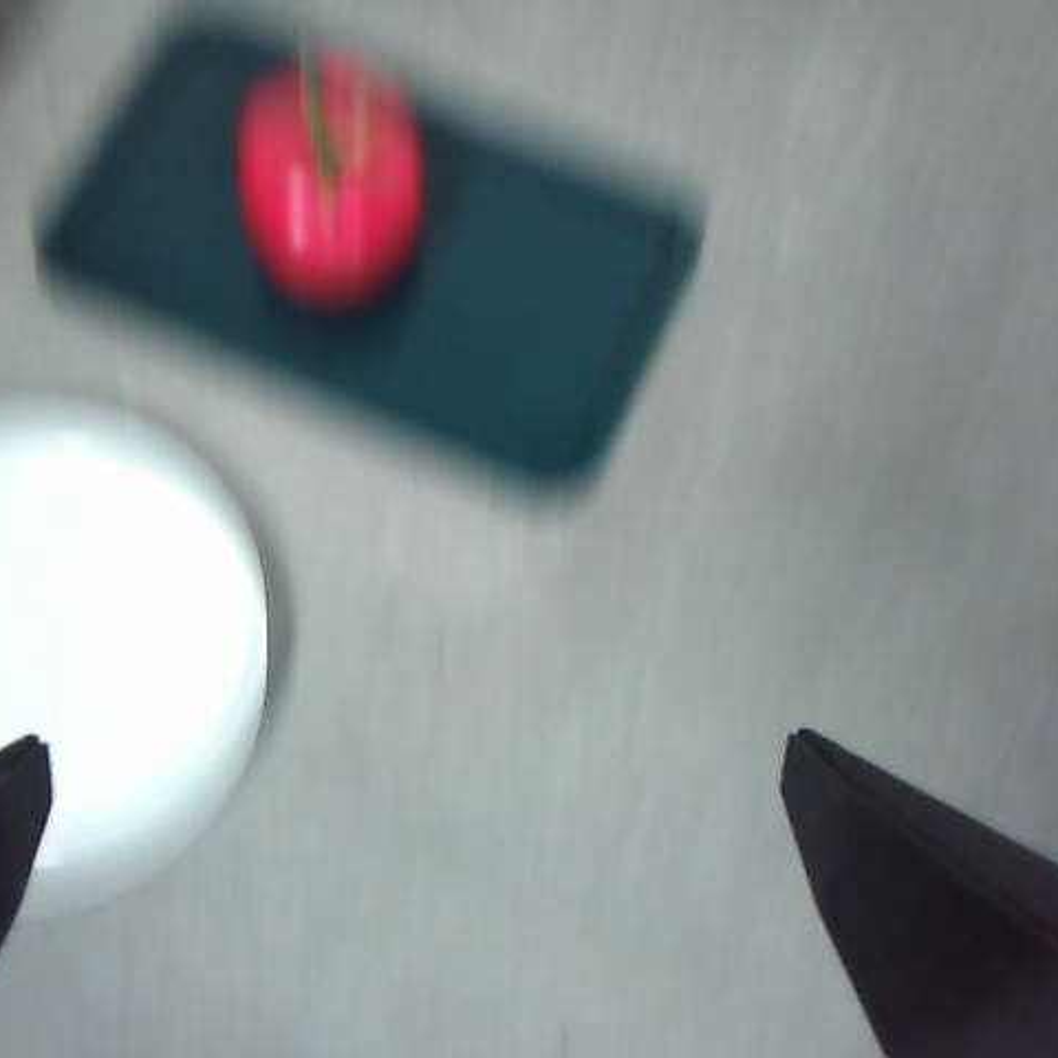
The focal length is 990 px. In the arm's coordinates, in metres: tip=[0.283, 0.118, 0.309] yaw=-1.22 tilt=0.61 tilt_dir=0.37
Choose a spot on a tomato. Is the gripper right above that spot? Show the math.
Tomato: pixel (333, 179)
Going straight down, the gripper lands at: (421, 770)
Error right in the image ≈ -0.034 m
Error up in the image ≈ 0.213 m
Image right, in the arm's axes = (cos(yaw), sin(yaw)) = (cos(-1.22), sin(-1.22)) = (0.344, -0.939)
Image up, in the arm's axes = (-sin(yaw), cos(yaw)) = (0.939, 0.344)
Move = error right × image right + error up × image up = -0.034 × (0.344, -0.939) + 0.213 × (0.939, 0.344) = (0.188, 0.105) m
Goal = tip + move = (0.283, 0.118) + (0.188, 0.105) = (0.471, 0.223) m
Distance to move = √(0.188² + 0.105²) = 0.215 m
Lined up (within 0.02 m)? 0.215 ≥ 0.02, so no
